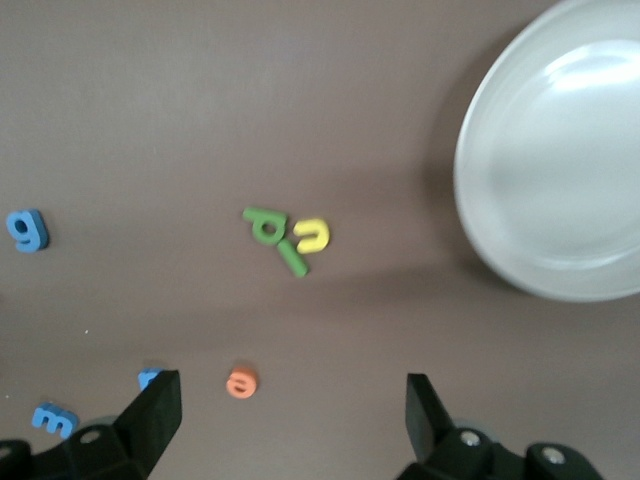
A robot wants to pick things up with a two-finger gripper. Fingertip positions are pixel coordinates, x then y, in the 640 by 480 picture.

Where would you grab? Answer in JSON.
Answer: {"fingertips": [[6, 231], [57, 228]]}

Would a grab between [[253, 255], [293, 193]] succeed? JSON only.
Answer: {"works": true}

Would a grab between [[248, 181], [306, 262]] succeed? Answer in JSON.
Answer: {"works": false, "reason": "slips"}

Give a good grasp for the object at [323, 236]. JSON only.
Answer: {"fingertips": [[239, 197], [321, 273]]}

